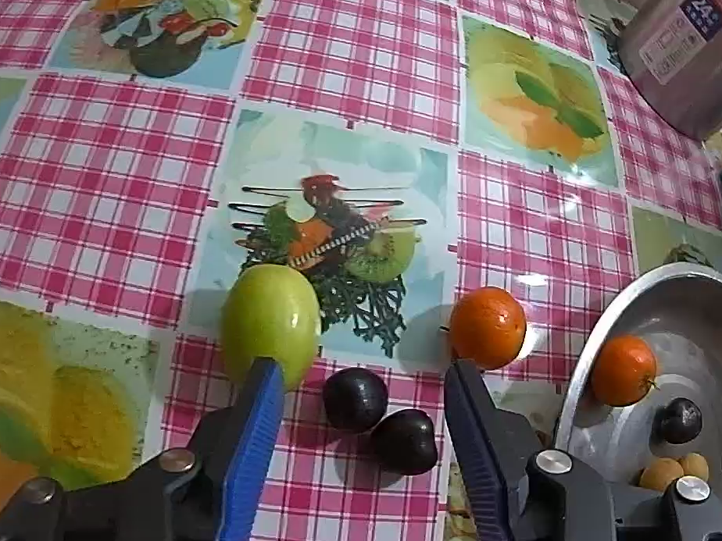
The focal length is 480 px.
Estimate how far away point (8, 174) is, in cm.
19.5
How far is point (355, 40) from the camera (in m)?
0.270
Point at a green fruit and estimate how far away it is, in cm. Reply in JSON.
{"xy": [271, 325], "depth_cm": 16.7}
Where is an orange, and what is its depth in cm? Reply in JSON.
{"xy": [488, 327], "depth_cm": 19.2}
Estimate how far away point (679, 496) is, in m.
0.060
